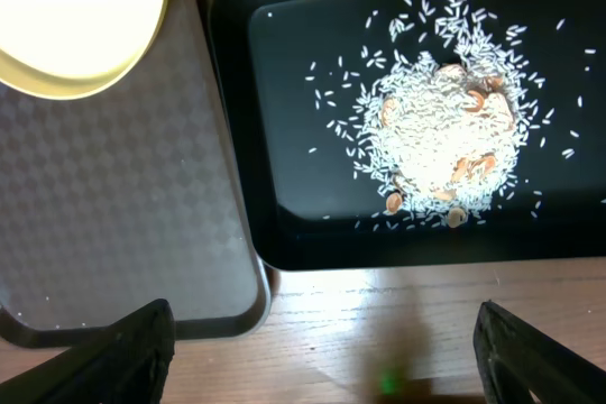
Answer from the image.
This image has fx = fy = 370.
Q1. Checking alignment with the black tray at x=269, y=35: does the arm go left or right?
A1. left

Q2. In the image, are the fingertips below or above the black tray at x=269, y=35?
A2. below

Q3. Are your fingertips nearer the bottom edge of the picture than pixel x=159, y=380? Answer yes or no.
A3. no

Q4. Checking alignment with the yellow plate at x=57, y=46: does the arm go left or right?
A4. left

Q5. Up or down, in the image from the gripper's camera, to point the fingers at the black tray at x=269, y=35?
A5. up

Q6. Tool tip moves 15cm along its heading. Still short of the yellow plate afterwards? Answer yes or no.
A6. yes

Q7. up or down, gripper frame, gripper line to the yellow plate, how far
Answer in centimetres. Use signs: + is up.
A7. +6.4

